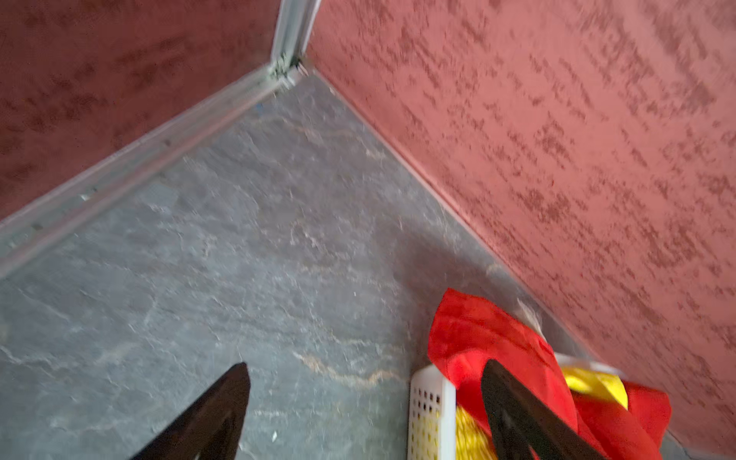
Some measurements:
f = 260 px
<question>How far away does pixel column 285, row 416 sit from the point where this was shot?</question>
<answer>approximately 0.249 meters</answer>
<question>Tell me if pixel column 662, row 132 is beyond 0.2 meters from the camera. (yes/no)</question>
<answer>yes</answer>
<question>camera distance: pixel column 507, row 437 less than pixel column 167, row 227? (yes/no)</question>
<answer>yes</answer>
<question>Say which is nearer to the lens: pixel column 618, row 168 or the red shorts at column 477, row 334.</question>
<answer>the red shorts at column 477, row 334</answer>
